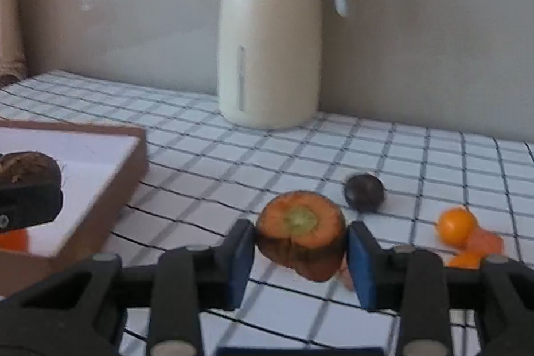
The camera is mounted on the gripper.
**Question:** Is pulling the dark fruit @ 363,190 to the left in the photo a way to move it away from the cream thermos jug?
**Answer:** no

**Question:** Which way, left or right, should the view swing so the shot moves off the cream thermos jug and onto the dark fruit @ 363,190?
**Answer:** right

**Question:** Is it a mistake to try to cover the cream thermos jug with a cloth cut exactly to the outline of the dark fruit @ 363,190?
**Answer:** yes

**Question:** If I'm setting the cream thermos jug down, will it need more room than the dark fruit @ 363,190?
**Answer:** yes

